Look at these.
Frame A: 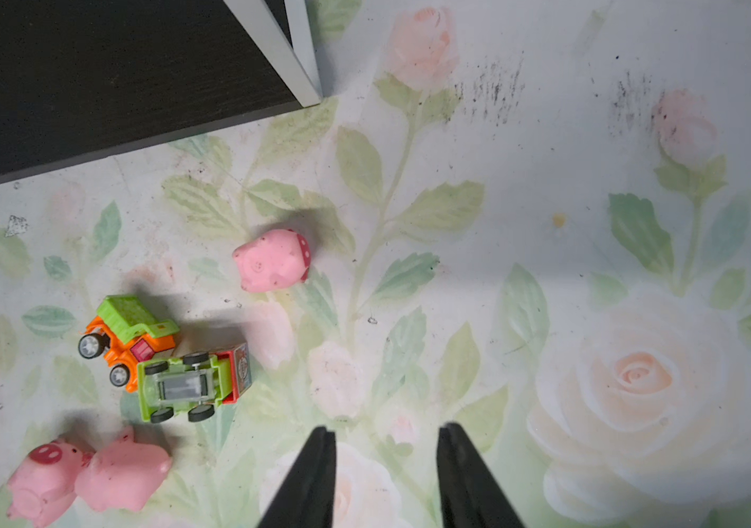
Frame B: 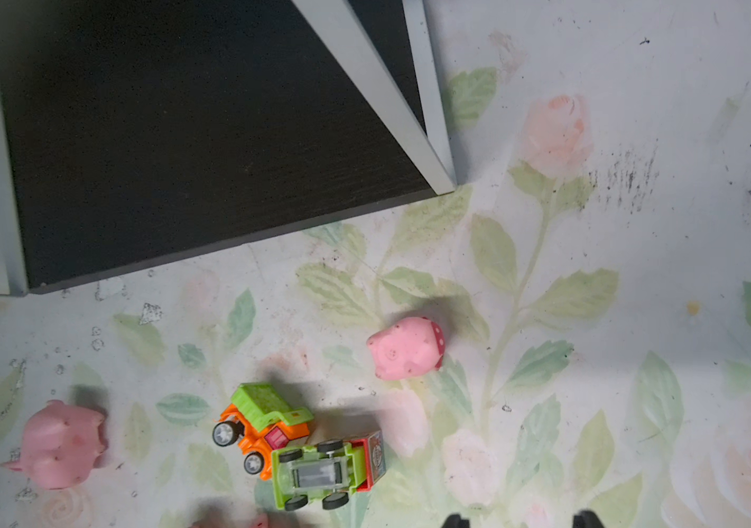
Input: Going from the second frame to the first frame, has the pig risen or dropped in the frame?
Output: Risen.
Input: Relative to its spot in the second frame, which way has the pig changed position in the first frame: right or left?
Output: Left.
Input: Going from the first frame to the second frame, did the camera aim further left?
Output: Yes.
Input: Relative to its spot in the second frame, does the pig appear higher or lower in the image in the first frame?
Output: Higher.
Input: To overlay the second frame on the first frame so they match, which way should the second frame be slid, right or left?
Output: Left.
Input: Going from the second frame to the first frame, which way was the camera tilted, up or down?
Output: Down.
